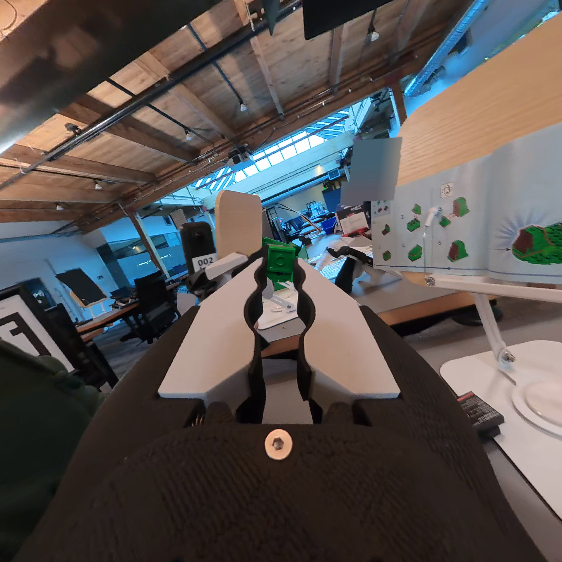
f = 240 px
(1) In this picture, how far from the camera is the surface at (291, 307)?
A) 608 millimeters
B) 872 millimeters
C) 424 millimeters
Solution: A) 608 millimeters
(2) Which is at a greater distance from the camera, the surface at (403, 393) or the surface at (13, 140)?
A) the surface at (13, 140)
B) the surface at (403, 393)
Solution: A) the surface at (13, 140)
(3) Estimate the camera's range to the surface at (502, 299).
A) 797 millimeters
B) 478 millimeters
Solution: B) 478 millimeters
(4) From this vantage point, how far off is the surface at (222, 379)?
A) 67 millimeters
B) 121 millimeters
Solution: A) 67 millimeters
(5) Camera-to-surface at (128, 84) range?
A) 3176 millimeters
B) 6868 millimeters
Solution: A) 3176 millimeters
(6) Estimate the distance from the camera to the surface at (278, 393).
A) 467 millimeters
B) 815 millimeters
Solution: A) 467 millimeters
